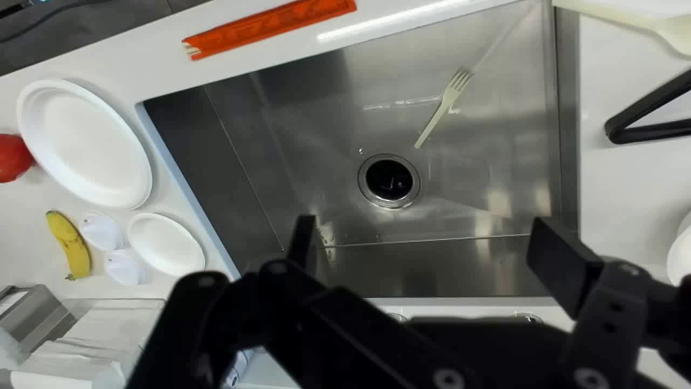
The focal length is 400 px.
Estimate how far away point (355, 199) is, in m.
0.803
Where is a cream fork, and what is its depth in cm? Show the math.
Position in the image: (442, 108)
Edge pixels: (417, 148), (466, 69)
Size in pixels = √((466 − 417)² + (148 − 69)²) = 93 px
Real size ≈ 15.4 cm
Depth = focal length × real size / size in pixels = 400 × 15.4 / 93 = 66.2 cm
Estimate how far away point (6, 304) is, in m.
0.945
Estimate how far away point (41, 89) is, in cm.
58.1
